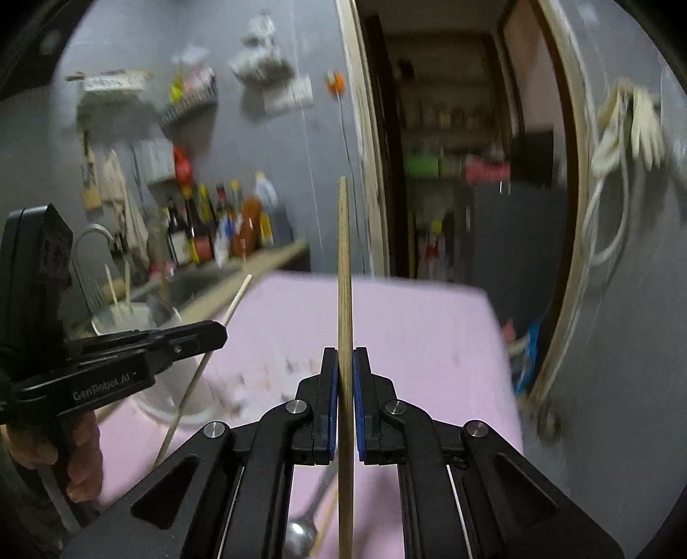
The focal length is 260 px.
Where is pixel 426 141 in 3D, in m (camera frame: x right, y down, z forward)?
(0.630, -1.069, 1.658)

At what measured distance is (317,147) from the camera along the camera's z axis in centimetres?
72.5

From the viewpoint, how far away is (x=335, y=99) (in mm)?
640

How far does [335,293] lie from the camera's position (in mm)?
490

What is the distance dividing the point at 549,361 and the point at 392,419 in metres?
1.127

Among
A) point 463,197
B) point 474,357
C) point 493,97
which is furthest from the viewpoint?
point 493,97

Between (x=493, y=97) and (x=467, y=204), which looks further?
(x=493, y=97)

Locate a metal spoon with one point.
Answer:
(301, 535)

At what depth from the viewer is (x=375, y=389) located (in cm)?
9.1

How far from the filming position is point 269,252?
817 mm

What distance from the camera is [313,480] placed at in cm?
18.4

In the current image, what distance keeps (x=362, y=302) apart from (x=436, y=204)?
1683 mm

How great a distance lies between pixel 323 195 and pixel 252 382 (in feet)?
2.083

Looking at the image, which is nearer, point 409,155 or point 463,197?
point 463,197

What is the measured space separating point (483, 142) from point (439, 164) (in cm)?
40.1

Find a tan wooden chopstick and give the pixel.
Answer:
[344, 258]

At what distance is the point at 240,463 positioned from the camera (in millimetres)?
61

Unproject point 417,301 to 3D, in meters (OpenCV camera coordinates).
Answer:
(0.130, 0.025, 0.435)

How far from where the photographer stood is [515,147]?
3.641 ft

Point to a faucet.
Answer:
(96, 227)
